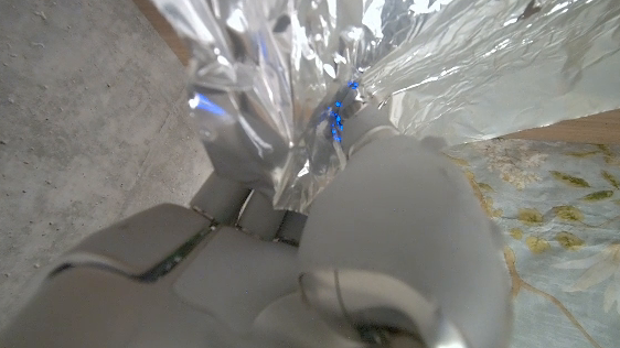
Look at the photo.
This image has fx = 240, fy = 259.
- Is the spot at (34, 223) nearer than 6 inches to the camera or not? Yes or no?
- no
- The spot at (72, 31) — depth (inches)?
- ~15.5 inches
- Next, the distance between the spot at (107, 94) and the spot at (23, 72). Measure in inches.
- ~4.1 inches
